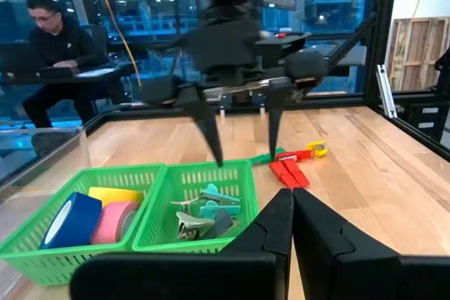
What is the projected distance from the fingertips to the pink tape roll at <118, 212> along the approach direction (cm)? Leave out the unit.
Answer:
14.9
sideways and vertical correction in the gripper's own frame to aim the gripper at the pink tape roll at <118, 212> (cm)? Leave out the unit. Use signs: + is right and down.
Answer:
[-16.7, 10.4]
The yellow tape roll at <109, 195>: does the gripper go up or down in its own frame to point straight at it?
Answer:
down
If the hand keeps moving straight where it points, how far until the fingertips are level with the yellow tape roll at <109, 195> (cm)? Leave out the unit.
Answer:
18.8
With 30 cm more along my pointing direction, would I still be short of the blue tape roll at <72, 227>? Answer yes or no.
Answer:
No.
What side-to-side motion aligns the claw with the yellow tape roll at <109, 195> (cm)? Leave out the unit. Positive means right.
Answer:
-19.8
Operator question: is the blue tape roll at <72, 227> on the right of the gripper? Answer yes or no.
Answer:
No.
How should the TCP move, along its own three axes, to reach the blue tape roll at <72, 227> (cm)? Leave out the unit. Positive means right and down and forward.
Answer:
[-19.2, 9.9, 11.6]
